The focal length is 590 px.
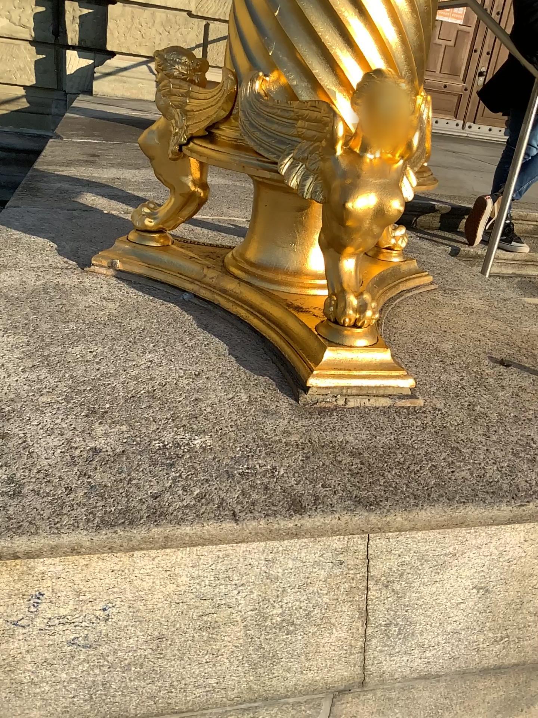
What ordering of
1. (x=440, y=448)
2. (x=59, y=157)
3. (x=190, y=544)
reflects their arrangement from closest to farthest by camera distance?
1. (x=190, y=544)
2. (x=440, y=448)
3. (x=59, y=157)

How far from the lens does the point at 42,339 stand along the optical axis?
1.05m

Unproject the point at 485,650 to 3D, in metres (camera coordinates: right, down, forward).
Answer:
(0.43, 0.59, 1.17)

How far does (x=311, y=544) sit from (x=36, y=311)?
2.25 ft

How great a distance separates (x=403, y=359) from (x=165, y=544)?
0.65m

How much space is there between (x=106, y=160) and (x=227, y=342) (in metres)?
1.89

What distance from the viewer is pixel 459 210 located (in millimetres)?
3326

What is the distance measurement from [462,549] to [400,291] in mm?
734

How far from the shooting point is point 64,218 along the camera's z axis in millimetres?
1835

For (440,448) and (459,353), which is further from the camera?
(459,353)

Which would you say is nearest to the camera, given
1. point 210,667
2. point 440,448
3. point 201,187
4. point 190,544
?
point 190,544

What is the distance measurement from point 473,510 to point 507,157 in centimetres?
248

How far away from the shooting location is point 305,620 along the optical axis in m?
1.01

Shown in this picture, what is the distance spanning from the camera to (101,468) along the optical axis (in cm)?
75

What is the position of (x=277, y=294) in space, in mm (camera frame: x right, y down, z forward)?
(19, -113, 1187)

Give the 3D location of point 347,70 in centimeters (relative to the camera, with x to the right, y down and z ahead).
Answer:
(14, -48, 102)

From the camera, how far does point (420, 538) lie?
0.99 meters

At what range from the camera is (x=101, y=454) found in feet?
2.54

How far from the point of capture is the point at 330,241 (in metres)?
1.02

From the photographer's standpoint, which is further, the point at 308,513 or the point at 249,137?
the point at 249,137

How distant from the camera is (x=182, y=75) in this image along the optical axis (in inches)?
51.1

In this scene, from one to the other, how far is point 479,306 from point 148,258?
86 centimetres
